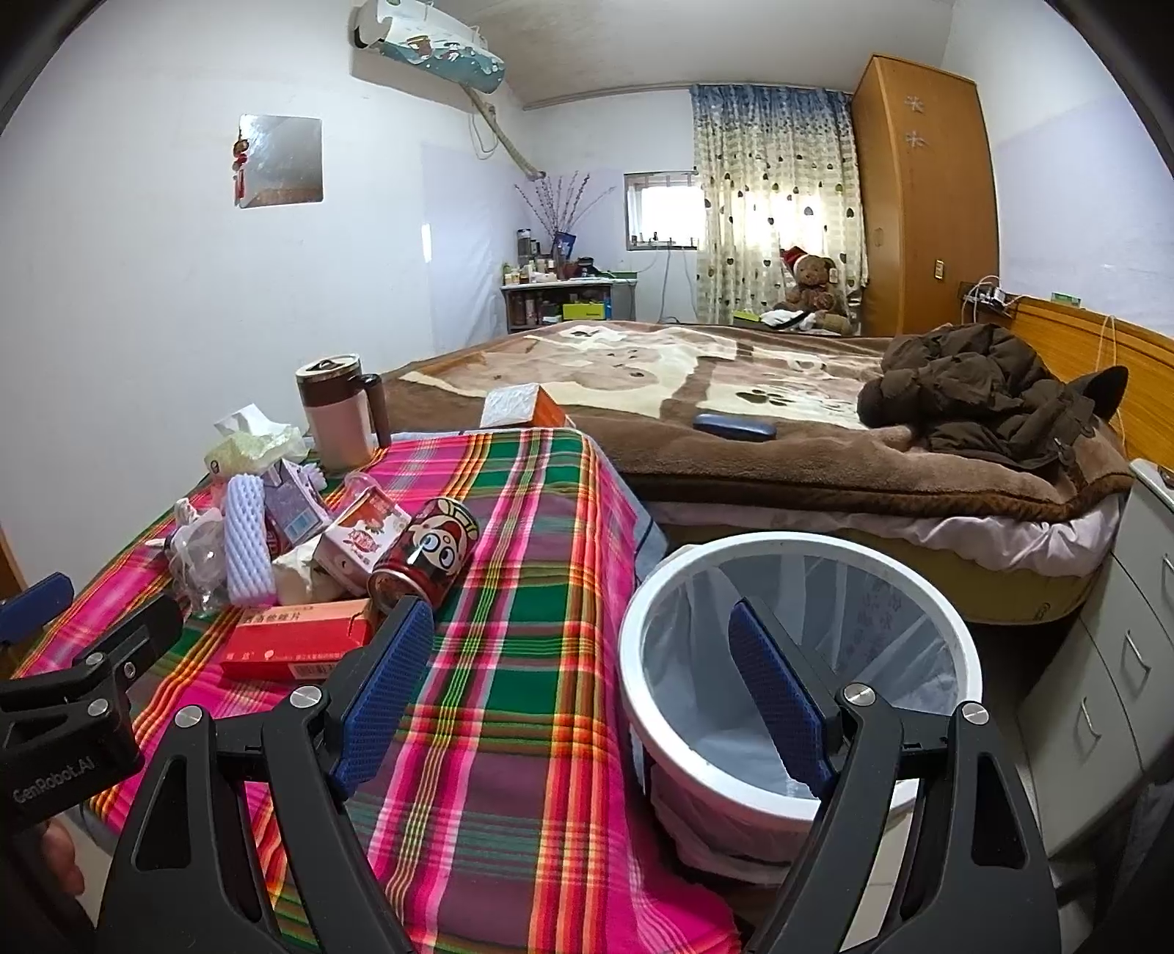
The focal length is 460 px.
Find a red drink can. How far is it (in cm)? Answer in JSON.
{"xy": [422, 564], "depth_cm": 26.4}
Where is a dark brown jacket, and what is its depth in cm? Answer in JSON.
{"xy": [955, 382], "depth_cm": 59.1}
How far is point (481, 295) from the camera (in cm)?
232.7
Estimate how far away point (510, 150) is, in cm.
220.3
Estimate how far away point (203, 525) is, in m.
0.290
